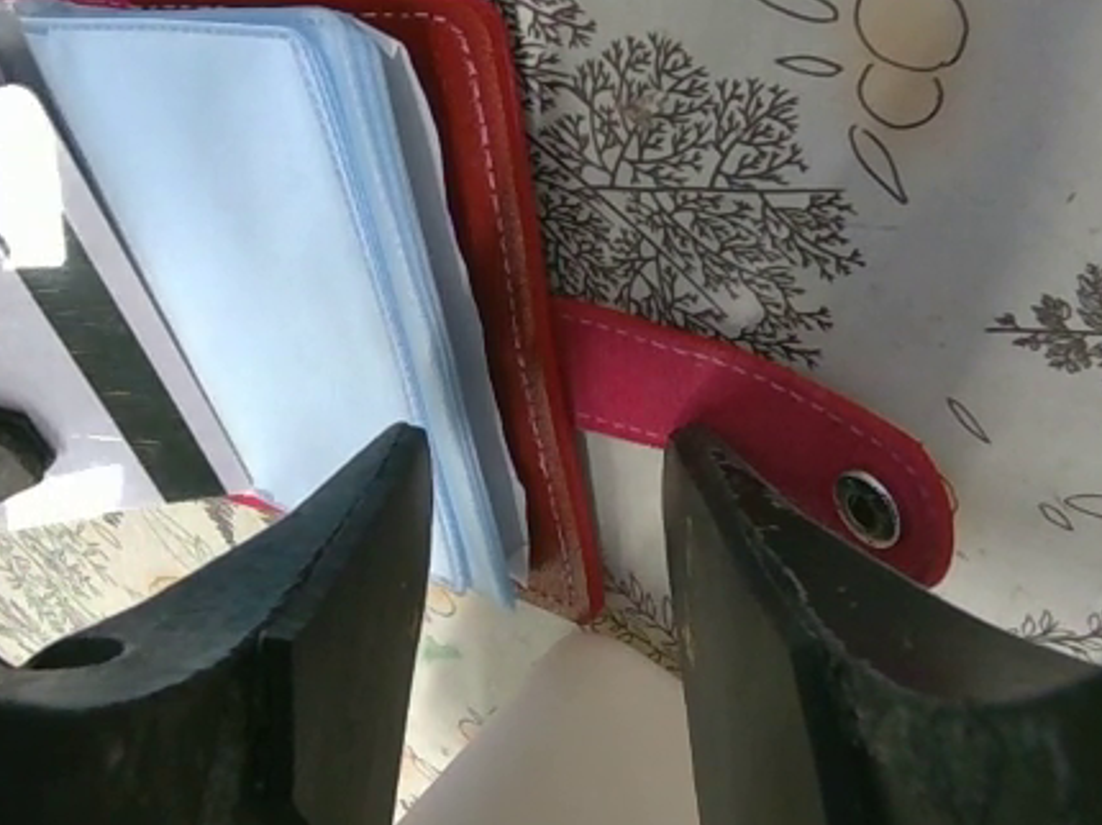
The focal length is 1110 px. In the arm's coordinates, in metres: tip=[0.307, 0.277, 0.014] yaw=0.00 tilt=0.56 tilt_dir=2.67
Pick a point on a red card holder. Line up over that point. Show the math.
Red card holder: pixel (649, 377)
Going straight down, the gripper lands at: (565, 418)
Error right in the picture ~ 0.011 m
Error up in the picture ~ 0.010 m
Picture right, in the arm's axes = (cos(yaw), sin(yaw)) = (cos(0.00), sin(0.00)) = (1.000, 0.000)
Picture up, in the arm's axes = (-sin(yaw), cos(yaw)) = (0.000, 1.000)
Move = error right * picture right + error up * picture up = 0.011 * (1.000, 0.000) + 0.010 * (0.000, 1.000) = (0.011, 0.010) m
Goal = tip + move = (0.307, 0.277) + (0.011, 0.010) = (0.318, 0.287) m
Distance to move = sqrt(0.011**2 + 0.010**2) = 0.015 m
Lined up already (within 0.02 m)? 0.015 < 0.02, so yes
